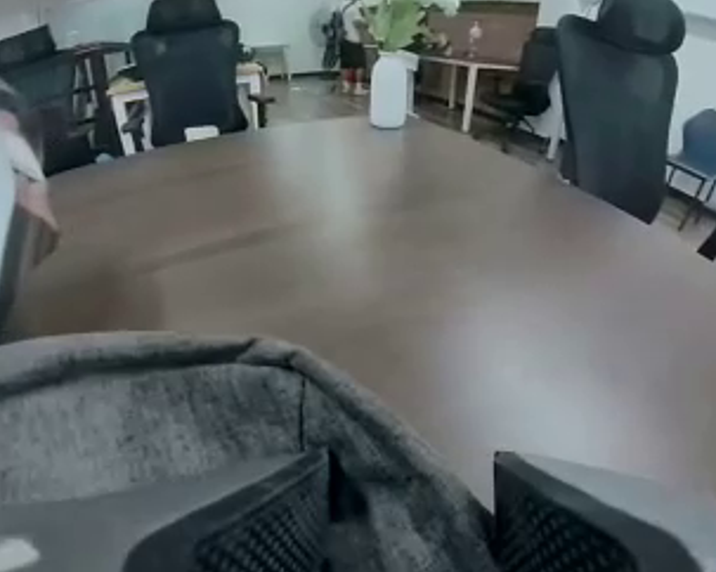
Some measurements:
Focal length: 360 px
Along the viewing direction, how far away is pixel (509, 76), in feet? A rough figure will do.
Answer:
10
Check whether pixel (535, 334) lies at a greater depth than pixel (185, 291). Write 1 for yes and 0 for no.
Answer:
0
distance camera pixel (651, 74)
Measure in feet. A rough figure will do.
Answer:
2
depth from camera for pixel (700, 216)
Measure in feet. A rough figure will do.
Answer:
6
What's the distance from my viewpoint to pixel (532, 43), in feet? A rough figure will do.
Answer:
9
